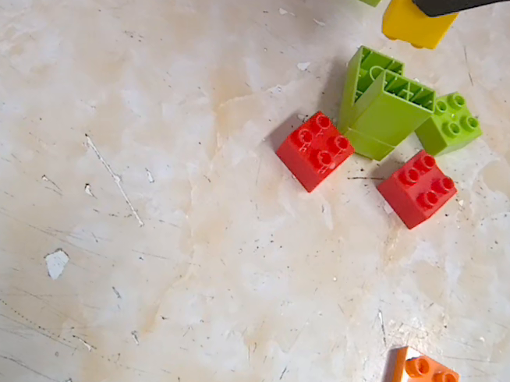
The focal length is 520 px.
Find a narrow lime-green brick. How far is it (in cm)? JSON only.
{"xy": [452, 126], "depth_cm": 33.6}
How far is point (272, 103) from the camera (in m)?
0.334
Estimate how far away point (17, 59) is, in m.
0.303
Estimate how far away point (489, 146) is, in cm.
36.3
